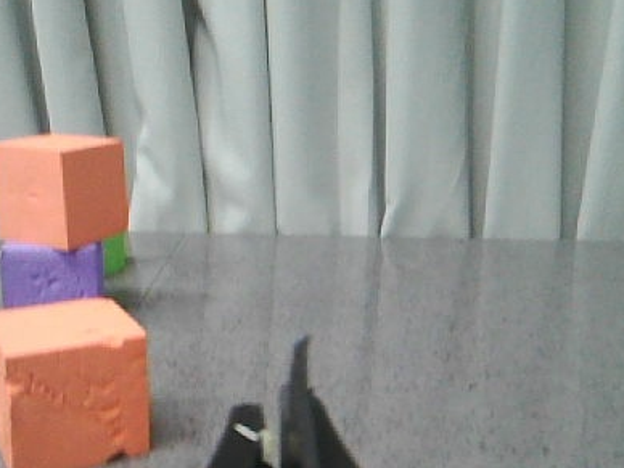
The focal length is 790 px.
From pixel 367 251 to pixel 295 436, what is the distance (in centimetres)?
63.5

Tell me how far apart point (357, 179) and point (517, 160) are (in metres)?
0.150

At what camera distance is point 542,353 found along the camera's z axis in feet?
1.650

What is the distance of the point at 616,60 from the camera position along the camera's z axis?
740 millimetres

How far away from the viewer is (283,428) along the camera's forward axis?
0.102 m

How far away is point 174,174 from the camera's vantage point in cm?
77.1

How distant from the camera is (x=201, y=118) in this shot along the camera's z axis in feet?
2.537

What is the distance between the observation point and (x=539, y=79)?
74.8 cm

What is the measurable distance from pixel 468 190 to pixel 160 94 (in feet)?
1.027

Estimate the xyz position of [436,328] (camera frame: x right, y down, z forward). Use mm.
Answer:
(84, 64, 539)

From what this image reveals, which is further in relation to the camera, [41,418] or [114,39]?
[114,39]

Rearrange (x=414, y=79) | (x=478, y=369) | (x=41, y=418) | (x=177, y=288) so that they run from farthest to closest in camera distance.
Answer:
(x=414, y=79)
(x=177, y=288)
(x=478, y=369)
(x=41, y=418)

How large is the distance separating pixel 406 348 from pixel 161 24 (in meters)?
0.406

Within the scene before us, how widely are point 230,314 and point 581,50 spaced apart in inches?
16.81

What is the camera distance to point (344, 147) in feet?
2.550

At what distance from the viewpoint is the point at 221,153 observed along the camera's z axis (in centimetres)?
77.6

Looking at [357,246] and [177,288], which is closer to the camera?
[177,288]

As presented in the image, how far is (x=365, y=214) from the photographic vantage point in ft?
2.586

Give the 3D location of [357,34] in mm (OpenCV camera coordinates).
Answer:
(42, -185, 744)

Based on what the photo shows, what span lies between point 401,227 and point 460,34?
0.189 metres

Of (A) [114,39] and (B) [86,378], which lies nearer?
(B) [86,378]

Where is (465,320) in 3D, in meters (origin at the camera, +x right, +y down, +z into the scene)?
(0.106, 0.060, 0.555)

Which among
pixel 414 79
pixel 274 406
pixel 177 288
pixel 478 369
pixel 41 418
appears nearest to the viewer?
pixel 41 418
